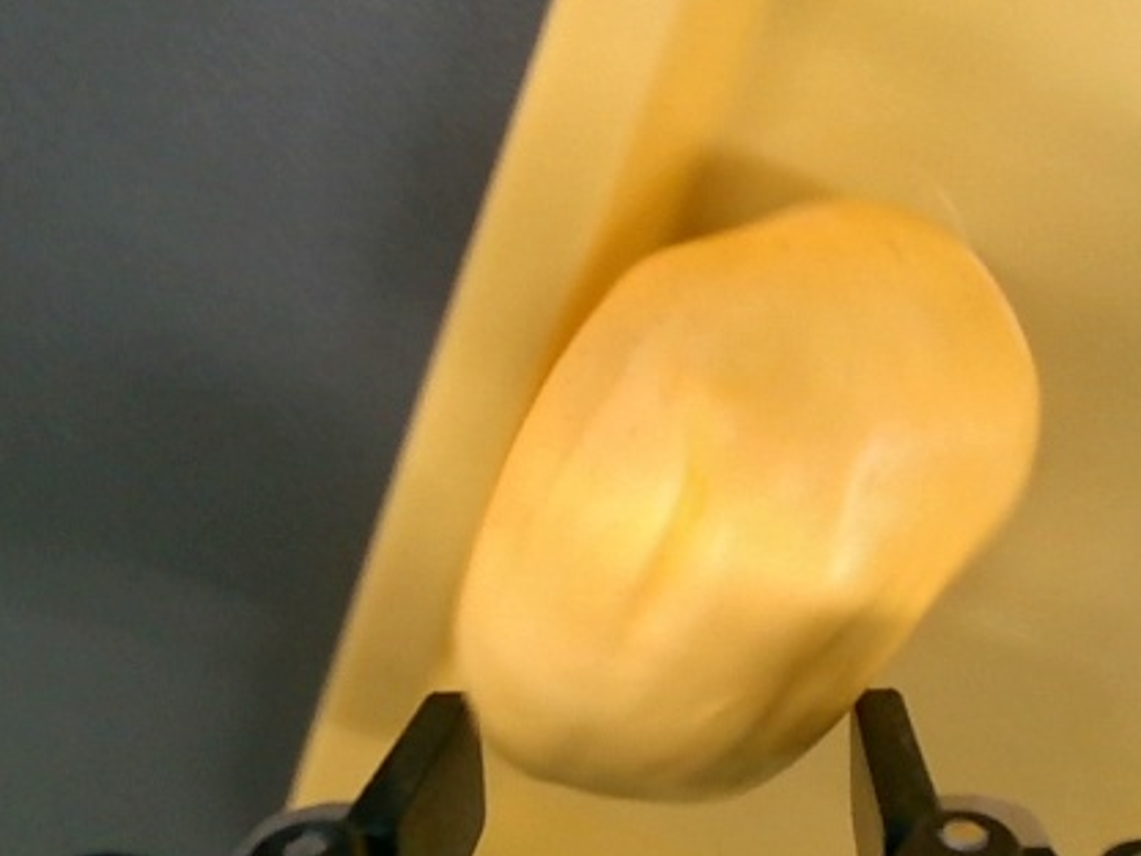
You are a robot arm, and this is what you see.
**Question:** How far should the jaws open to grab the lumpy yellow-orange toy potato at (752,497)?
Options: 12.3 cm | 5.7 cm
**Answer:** 5.7 cm

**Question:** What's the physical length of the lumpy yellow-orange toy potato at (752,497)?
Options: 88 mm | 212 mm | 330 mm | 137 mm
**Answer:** 88 mm

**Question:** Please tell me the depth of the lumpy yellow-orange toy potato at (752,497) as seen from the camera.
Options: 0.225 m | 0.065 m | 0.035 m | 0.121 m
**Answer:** 0.121 m

